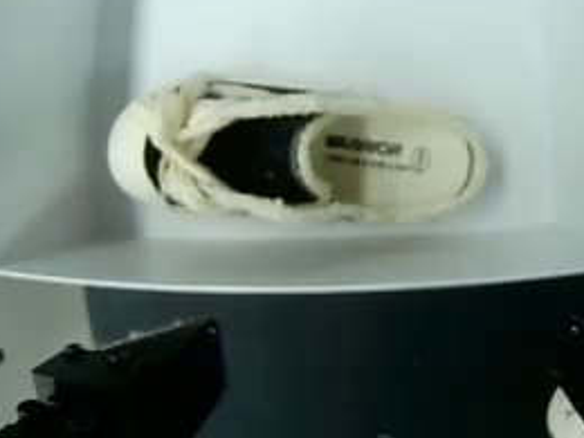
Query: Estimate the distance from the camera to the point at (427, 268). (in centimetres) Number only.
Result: 23.5
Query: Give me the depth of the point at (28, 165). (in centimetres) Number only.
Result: 30.5
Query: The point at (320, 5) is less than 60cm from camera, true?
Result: Yes.
